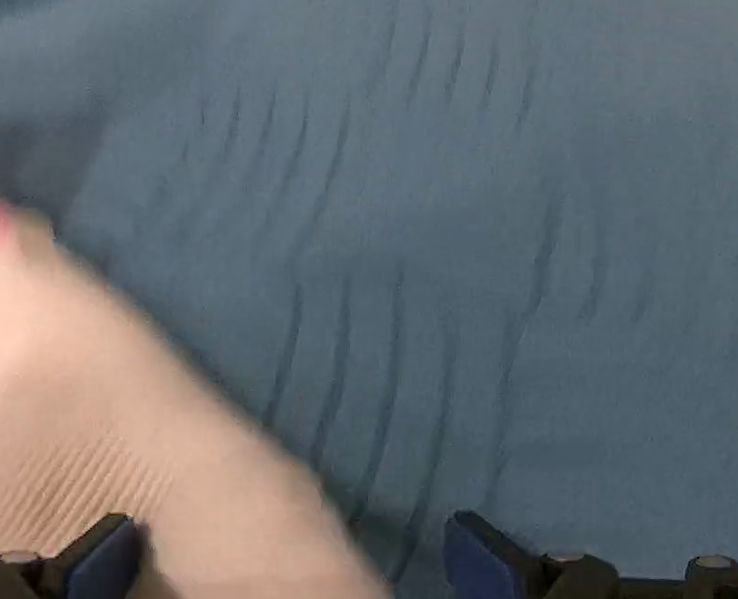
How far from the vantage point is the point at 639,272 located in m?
0.190

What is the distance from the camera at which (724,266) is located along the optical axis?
0.188 meters

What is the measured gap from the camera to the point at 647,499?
0.493ft

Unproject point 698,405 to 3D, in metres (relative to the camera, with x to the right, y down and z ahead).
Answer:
(0.088, 0.025, 0.163)

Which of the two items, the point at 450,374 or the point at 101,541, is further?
the point at 450,374

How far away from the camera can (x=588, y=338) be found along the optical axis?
0.179 metres

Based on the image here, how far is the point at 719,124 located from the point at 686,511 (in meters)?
0.153

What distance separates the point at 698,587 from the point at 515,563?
32 millimetres

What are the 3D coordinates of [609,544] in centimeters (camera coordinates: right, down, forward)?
(5.8, 5.5, 14.5)

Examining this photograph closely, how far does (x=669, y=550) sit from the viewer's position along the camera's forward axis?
14.2cm

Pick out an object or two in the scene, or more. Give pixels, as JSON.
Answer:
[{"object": "bare cover", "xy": [552, 212]}]

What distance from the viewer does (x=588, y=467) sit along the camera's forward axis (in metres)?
0.158

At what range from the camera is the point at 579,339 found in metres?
0.179

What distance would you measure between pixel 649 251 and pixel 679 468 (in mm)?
70

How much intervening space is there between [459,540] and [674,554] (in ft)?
0.200

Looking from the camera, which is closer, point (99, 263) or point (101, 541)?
point (101, 541)

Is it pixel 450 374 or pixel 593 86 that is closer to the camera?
pixel 450 374

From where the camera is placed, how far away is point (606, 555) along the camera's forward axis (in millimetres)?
144
